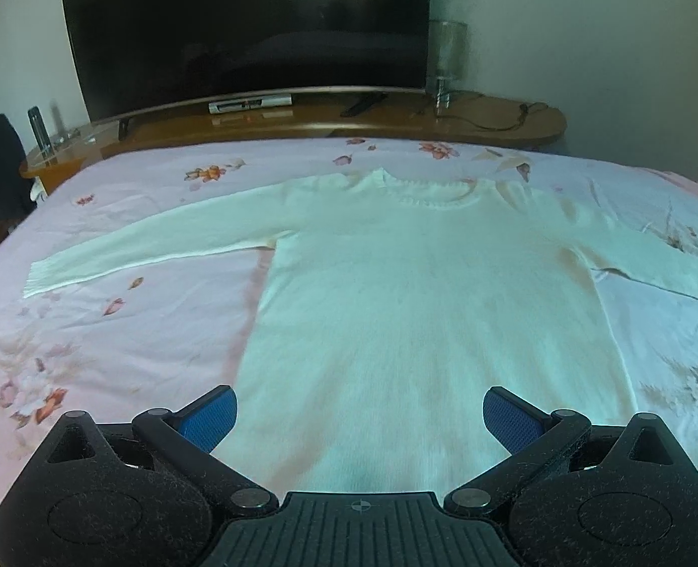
**Question:** Quick one: depth of the large dark television at pixel (245, 27)? Round it. Reply in plain English.
**Answer:** About 87 centimeters from the camera.

**Question:** Which is closest to the camera between pixel (383, 307) and pixel (279, 242)? Reply in plain English.
**Answer:** Going with pixel (383, 307).

**Question:** What's the range from the camera to pixel (254, 387)? Round it. Reply in plain English.
**Answer:** It's about 30 centimeters away.

